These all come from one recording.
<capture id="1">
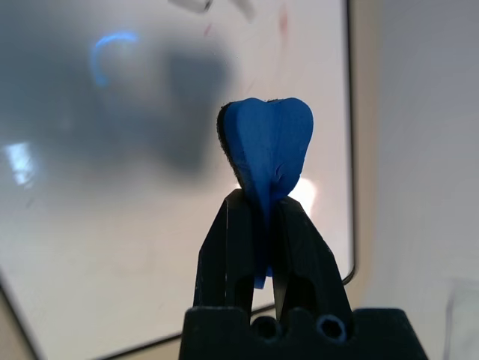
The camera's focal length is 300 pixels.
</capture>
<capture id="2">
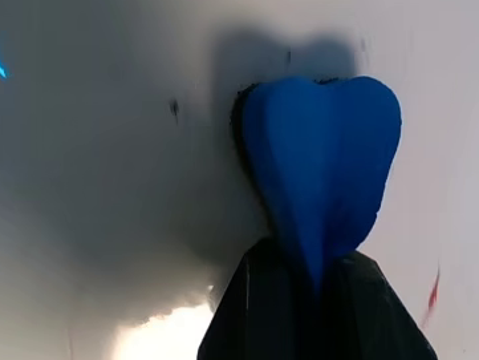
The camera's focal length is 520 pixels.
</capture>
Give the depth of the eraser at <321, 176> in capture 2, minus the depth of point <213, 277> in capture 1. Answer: 3cm
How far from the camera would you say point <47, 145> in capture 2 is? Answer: 10cm
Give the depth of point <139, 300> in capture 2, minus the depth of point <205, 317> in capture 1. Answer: 5cm
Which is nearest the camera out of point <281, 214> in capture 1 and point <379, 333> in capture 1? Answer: Point <379, 333> in capture 1
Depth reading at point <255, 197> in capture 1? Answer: 11cm
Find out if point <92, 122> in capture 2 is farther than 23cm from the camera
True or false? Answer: False
